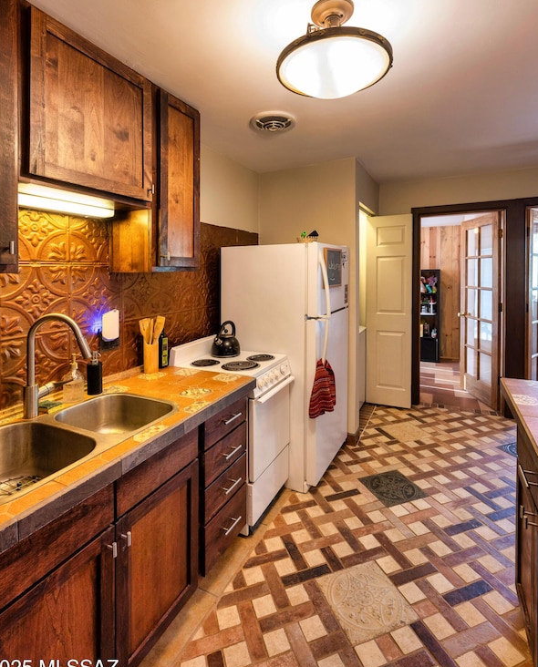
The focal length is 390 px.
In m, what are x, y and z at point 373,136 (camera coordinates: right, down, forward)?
(0.72, -1.36, 2.73)

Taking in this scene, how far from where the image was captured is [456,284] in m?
7.03

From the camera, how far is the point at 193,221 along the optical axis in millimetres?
2195

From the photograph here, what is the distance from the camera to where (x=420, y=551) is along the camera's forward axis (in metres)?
2.07

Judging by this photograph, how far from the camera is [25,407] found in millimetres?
1449

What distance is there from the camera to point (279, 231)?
3.54 metres

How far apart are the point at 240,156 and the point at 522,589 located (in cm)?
311

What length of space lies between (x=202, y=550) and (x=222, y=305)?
1652mm

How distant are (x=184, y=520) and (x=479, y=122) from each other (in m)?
2.91

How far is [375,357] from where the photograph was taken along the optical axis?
14.2 ft

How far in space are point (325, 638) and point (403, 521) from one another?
3.17 ft

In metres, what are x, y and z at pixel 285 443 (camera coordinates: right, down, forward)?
(0.11, 0.73, 2.59)

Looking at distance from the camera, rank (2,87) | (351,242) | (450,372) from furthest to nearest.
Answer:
(450,372) → (351,242) → (2,87)

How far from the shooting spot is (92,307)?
192 centimetres

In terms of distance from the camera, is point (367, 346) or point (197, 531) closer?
point (197, 531)

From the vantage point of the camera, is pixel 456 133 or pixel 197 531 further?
pixel 456 133

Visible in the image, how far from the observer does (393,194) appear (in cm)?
427

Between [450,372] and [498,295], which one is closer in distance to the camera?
[498,295]

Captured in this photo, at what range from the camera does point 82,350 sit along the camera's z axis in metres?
1.39

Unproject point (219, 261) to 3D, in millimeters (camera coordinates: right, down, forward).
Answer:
(-383, -547, 2995)

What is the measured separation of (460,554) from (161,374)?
1872 millimetres

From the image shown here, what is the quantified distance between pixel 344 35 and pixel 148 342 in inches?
66.0

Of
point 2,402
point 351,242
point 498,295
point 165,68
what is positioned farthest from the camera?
point 498,295
